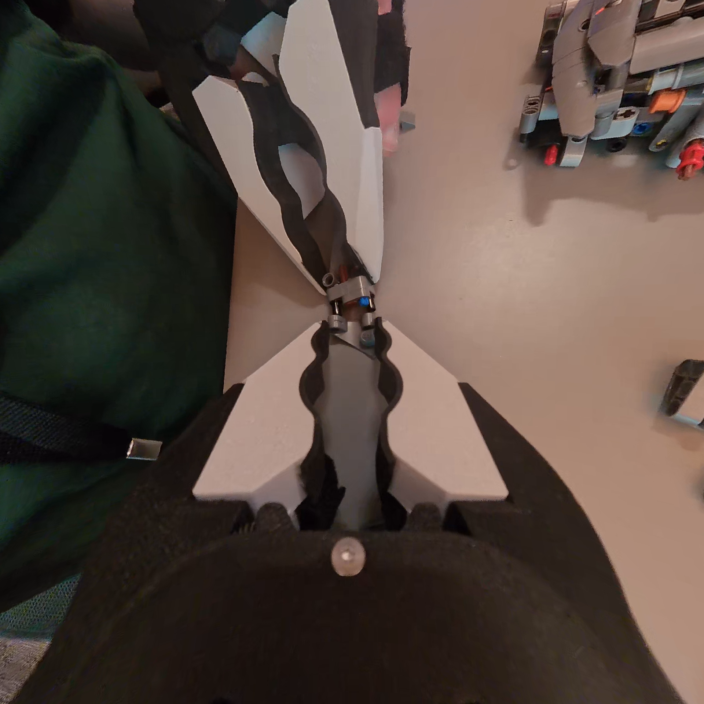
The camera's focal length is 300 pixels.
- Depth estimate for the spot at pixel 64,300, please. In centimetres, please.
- It's 11.7 centimetres away.
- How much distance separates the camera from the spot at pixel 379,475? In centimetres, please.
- Roughly 13.8 centimetres.
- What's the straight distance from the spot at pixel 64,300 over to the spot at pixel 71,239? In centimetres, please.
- Somewhere around 2.6 centimetres.
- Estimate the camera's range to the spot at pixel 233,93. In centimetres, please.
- It's about 11.9 centimetres away.
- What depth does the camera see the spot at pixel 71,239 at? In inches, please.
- It's 4.8 inches away.
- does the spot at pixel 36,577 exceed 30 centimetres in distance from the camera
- No.
